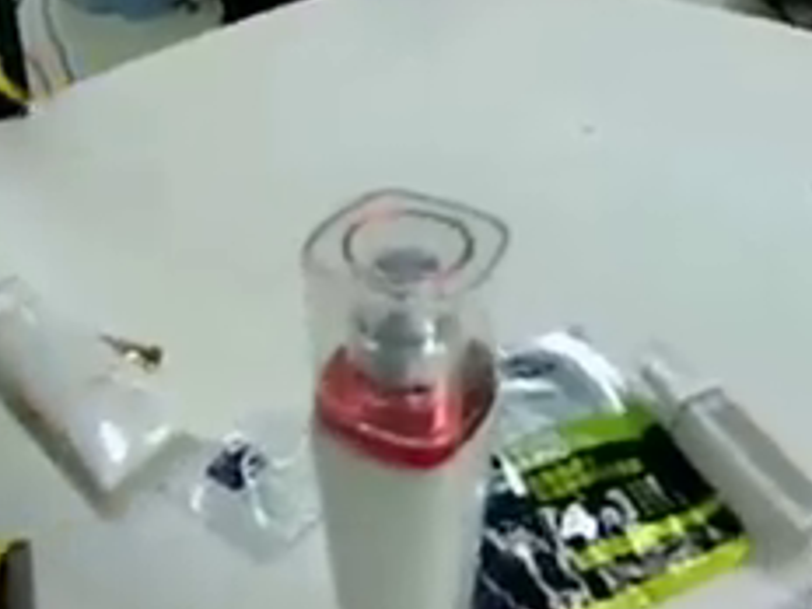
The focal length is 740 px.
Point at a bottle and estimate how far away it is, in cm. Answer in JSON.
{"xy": [397, 260], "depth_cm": 15.1}
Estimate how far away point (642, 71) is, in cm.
75.3
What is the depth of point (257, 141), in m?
0.567
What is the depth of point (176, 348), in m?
0.358
